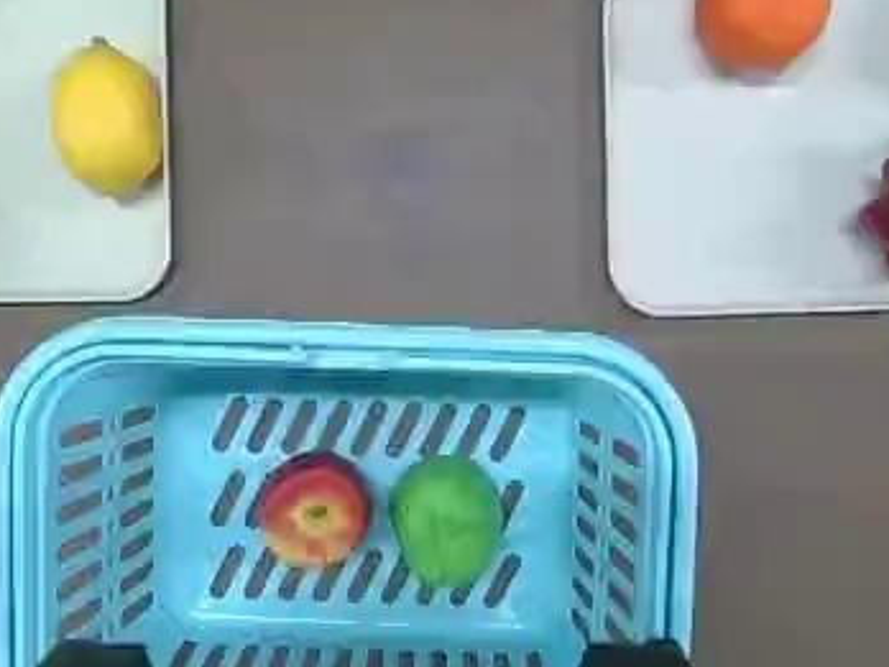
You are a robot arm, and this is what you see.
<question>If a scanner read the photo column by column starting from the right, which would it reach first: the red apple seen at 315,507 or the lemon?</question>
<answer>the red apple</answer>
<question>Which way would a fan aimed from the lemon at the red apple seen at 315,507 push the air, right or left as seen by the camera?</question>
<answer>right</answer>
